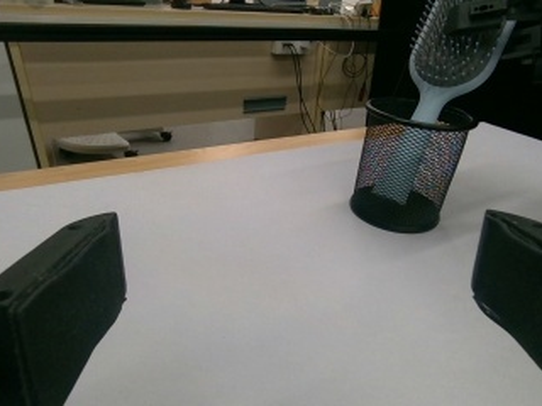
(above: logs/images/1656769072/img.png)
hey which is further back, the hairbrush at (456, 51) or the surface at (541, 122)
the surface at (541, 122)
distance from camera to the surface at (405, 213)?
31.8 centimetres
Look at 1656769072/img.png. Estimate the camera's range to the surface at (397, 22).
139.6 centimetres
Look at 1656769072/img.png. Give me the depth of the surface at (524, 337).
7.8 centimetres
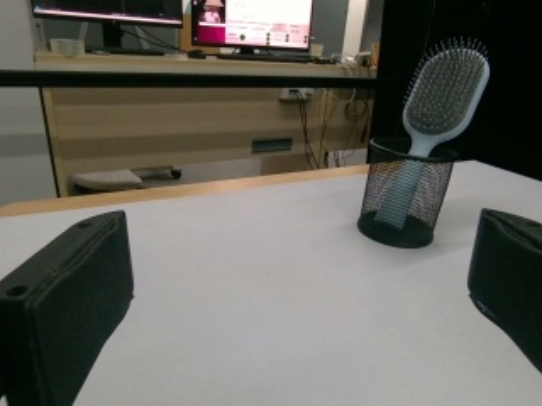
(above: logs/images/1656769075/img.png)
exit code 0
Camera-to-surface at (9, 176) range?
120.2 centimetres
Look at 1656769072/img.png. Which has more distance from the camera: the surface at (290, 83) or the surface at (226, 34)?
the surface at (290, 83)
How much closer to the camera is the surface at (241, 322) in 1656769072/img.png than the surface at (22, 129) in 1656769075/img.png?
95.6 centimetres
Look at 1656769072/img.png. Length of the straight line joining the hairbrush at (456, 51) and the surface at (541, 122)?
95.6 centimetres
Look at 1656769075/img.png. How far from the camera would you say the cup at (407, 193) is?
36.7 centimetres
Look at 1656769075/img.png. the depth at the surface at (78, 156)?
132.9 centimetres
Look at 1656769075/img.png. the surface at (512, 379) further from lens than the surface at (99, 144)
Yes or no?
no
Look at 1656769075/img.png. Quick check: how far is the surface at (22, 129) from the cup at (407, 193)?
127.3 centimetres
